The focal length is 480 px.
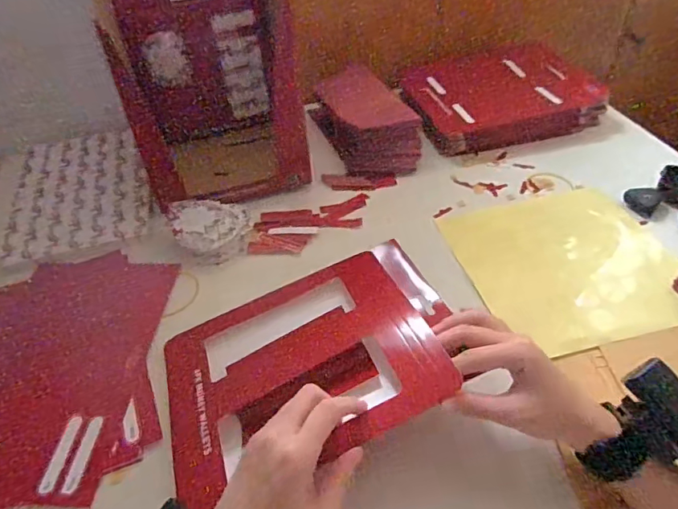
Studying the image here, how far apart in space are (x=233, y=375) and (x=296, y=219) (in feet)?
0.767

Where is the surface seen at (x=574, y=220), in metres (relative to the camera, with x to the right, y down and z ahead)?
(0.288, -0.041, 0.591)

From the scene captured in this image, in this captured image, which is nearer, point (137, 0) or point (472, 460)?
point (472, 460)

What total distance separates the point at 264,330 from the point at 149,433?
13.4 centimetres

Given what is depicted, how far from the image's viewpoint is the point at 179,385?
16.92 inches

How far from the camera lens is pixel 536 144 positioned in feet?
2.274

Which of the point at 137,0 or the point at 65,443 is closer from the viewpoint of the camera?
the point at 65,443

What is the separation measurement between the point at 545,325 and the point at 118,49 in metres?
0.609

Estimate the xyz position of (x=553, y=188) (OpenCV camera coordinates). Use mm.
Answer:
(278, -85, 626)

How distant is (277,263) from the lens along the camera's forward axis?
1.815ft

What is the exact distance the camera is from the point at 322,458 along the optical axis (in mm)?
327

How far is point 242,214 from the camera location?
0.577m

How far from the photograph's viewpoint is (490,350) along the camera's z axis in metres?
0.359

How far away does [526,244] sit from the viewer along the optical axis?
0.571 metres

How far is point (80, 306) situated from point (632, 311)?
0.567 m

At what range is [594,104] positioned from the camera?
72.6 centimetres

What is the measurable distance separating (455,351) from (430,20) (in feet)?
1.913

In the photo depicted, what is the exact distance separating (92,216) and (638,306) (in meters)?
0.635

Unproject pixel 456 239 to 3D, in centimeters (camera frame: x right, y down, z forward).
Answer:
(14.2, -1.8, 58.0)

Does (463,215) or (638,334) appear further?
(463,215)

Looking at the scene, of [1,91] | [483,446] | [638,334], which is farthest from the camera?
[1,91]

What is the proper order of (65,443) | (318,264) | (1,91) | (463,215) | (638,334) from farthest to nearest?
1. (1,91)
2. (463,215)
3. (318,264)
4. (638,334)
5. (65,443)

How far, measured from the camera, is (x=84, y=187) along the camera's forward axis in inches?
25.40
